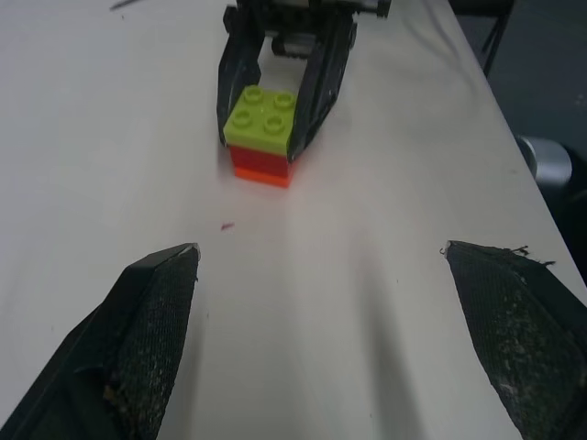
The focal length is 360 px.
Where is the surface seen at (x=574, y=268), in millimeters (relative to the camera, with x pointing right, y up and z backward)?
(131, -22, -167)

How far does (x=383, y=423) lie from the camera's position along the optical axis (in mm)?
132

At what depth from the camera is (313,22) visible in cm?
18.3

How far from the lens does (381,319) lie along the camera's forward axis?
15.4cm

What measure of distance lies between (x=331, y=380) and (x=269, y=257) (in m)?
0.06

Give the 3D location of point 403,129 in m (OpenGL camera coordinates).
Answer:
(0.066, 0.056, -0.219)

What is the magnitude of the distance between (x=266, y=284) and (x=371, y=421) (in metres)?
0.07

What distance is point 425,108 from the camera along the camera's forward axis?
0.755 feet

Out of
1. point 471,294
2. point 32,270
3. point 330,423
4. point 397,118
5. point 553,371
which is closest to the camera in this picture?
point 553,371

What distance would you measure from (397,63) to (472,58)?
0.06 m

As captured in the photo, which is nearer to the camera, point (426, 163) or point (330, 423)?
point (330, 423)

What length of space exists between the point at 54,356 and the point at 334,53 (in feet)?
0.53

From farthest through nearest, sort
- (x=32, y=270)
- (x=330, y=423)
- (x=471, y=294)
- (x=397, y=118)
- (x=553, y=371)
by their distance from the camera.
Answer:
1. (x=397, y=118)
2. (x=32, y=270)
3. (x=330, y=423)
4. (x=471, y=294)
5. (x=553, y=371)

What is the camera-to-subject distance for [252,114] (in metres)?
0.17

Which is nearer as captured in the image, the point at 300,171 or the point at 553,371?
the point at 553,371

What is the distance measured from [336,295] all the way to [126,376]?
11.0cm

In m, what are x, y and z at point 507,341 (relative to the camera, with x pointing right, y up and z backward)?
(0.045, -0.025, -0.075)

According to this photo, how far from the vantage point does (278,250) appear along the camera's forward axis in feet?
0.57

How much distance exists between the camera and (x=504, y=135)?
217 millimetres

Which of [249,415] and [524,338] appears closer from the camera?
[524,338]

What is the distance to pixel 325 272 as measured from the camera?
0.547ft

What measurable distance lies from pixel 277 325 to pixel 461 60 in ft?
0.75

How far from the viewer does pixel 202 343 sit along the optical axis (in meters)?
0.15
